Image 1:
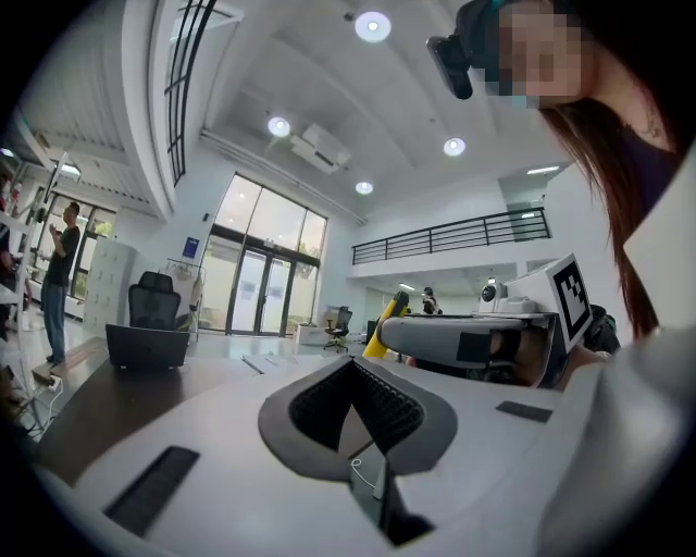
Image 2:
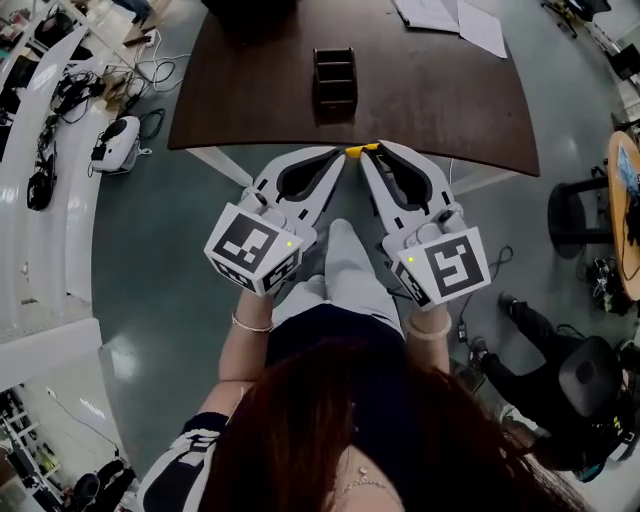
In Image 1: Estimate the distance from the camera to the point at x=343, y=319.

The range from the camera to the point at x=343, y=319 is 4.14 m.

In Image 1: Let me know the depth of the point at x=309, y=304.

Relative to the camera, the point at x=309, y=304 sits at a depth of 5.02 m.

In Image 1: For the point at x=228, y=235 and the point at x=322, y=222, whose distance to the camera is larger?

Of the point at x=228, y=235 and the point at x=322, y=222, the more remote from the camera is the point at x=322, y=222.

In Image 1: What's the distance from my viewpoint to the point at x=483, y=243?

The picture puts the point at x=483, y=243 at a depth of 3.21 m.

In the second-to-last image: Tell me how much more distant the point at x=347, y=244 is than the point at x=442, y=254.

Along the viewing axis, the point at x=347, y=244 lies beyond the point at x=442, y=254 by 2.15 m.

